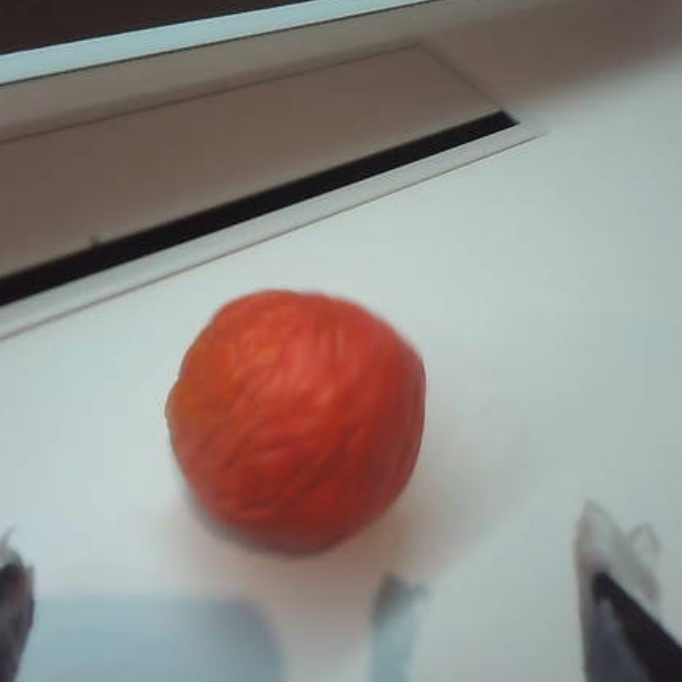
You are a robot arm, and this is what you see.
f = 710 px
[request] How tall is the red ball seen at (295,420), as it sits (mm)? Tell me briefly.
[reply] It stands 73 mm high.
